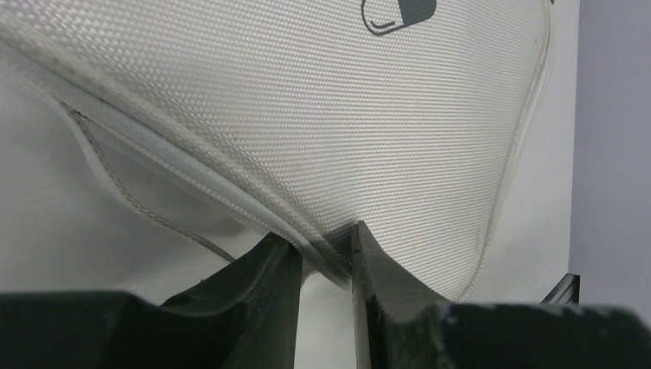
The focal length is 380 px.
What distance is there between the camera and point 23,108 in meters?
0.143

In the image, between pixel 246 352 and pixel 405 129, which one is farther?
pixel 405 129

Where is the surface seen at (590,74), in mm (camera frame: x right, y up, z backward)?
(442, 183, -607)

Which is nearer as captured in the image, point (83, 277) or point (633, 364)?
point (633, 364)

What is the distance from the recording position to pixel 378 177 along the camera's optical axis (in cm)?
15.4

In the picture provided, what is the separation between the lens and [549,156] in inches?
21.06

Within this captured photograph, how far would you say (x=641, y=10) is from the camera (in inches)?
21.56

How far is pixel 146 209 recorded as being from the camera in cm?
17.4

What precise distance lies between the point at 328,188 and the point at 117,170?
9.5 centimetres

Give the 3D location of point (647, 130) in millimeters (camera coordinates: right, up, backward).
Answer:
(505, 84, -568)

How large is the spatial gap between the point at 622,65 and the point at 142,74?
0.721m

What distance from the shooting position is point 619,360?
1.14 inches

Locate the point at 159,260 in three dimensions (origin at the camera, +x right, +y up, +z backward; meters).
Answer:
(-0.079, -0.036, -0.181)

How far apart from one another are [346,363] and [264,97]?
0.226 metres

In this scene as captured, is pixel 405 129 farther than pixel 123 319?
Yes

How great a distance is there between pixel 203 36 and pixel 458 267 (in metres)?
0.159

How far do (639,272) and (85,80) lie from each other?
80.4cm

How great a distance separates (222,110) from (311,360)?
201mm

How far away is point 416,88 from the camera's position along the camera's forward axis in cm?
16.8

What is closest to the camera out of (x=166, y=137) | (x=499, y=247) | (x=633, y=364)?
(x=633, y=364)

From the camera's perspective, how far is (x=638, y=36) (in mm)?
555

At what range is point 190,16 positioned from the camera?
111 mm

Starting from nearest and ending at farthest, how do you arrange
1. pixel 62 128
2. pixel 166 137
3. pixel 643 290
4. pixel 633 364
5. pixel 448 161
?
pixel 633 364 → pixel 166 137 → pixel 62 128 → pixel 448 161 → pixel 643 290
